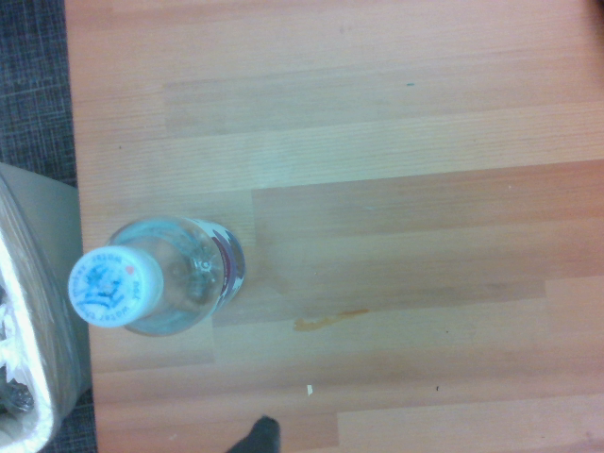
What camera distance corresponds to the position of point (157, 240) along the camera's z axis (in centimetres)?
28.1

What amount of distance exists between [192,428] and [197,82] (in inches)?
10.32

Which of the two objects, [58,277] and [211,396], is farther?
[58,277]

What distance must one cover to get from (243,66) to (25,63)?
64.9 centimetres

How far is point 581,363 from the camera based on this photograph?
427 millimetres

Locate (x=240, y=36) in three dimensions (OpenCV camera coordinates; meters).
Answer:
(-0.048, -0.141, 0.441)

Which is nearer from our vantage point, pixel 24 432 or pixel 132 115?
pixel 132 115

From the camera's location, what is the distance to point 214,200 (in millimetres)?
437

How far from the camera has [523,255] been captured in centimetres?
43.0

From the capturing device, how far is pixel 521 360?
16.84 inches

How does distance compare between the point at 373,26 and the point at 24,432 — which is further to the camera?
the point at 24,432

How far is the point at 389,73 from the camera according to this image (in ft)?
1.434

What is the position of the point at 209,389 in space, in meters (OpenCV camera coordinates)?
(-0.070, 0.127, 0.433)

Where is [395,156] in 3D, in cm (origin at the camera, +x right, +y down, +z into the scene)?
(7.0, -4.9, 43.5)

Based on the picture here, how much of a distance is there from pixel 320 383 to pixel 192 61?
0.864ft

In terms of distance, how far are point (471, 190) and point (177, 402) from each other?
273 mm

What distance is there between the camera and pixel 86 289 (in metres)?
0.237

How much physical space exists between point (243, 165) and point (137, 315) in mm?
215

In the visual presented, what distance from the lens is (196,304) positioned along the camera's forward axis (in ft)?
0.962

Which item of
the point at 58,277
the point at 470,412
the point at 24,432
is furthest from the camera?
the point at 58,277

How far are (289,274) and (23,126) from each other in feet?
2.243

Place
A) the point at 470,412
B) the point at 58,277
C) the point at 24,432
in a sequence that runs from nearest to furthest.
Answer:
the point at 470,412, the point at 24,432, the point at 58,277

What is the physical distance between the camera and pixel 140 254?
0.806 ft
